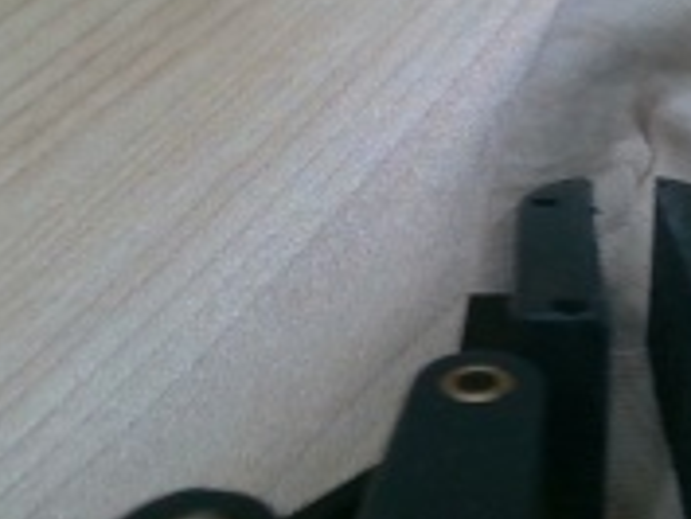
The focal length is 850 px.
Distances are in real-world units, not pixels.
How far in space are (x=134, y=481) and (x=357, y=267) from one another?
40 millimetres

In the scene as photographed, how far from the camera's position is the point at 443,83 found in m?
0.13

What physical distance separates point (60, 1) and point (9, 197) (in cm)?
3.4

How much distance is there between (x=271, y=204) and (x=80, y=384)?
0.114 ft

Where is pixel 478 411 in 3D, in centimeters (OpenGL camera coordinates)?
(1.0, -1.2, -6.6)

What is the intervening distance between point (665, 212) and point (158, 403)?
7.3cm

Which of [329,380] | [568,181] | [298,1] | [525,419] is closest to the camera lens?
[525,419]

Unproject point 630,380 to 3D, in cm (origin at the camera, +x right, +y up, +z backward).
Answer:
(3.2, -1.4, -9.2)

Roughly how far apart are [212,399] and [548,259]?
0.187 ft

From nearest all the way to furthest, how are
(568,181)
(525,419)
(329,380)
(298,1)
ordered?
(525,419), (568,181), (329,380), (298,1)

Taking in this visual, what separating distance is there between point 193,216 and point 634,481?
2.90 inches

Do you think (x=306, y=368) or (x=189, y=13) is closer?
(x=306, y=368)

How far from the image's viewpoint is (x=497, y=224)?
0.12 m

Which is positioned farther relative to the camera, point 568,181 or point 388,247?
point 388,247

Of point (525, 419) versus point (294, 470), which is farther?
point (294, 470)

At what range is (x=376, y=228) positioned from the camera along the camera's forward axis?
0.12 meters

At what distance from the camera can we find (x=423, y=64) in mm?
131

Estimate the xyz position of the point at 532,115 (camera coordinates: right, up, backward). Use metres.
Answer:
(0.024, 0.018, -0.104)

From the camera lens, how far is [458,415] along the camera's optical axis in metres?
0.07

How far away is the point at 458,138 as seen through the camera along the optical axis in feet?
0.41

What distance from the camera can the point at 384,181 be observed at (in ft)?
0.41

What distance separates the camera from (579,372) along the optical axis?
74 mm

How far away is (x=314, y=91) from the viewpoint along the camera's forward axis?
0.13 metres
